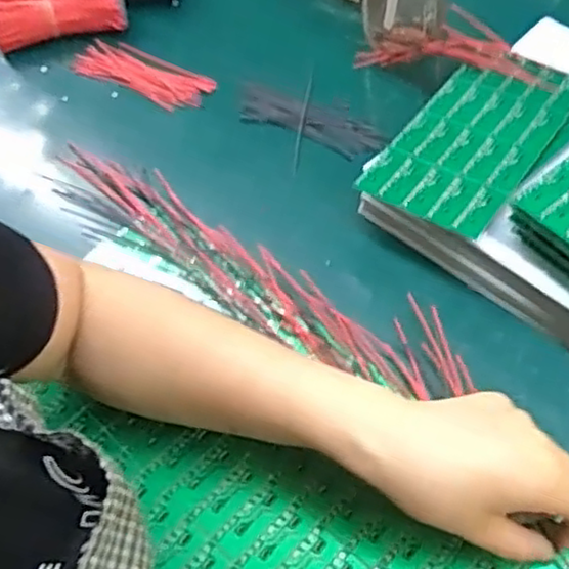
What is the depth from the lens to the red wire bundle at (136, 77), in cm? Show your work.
Edge pixels: (76, 54), (200, 105)
True size across the view ≈ 12.0 cm
Size in the image = sqrt((200 - 76)^2 + (105 - 54)^2) = 134 px
Focal length ≈ 700 px
Depth = focal length * true size / size in the image = 700 * 12.0 / 134 = 62.7 cm
